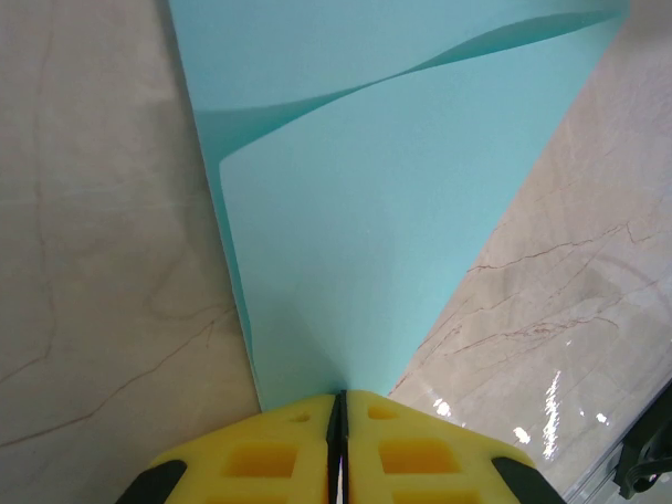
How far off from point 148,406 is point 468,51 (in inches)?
3.12

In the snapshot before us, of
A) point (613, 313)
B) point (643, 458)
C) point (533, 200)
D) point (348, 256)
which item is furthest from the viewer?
point (643, 458)

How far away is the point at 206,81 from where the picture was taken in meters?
0.053

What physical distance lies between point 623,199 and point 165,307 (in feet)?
0.468

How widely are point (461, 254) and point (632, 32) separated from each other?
2.81 inches

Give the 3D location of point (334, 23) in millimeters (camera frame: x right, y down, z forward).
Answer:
(0, -32, 60)

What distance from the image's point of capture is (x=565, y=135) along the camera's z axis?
106 millimetres

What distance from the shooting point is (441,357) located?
110 millimetres

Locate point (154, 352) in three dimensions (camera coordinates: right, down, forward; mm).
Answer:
(-27, 15, 64)

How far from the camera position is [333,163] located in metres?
0.068

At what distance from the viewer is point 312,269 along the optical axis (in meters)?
0.073

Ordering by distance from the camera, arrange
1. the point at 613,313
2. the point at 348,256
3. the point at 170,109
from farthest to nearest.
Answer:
the point at 613,313 → the point at 348,256 → the point at 170,109

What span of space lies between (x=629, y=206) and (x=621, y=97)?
0.044 m

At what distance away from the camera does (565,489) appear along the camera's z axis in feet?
0.758

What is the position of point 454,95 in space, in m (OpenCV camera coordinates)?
(0.021, -0.028, 0.078)

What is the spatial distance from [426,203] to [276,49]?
41mm

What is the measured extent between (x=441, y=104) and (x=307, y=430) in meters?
0.060

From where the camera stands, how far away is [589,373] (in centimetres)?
18.4

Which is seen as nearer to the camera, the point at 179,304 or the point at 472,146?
the point at 179,304

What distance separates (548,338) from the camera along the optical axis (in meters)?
0.146

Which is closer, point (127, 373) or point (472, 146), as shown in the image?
point (127, 373)

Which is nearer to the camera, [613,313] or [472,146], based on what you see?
[472,146]

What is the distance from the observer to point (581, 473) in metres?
0.240
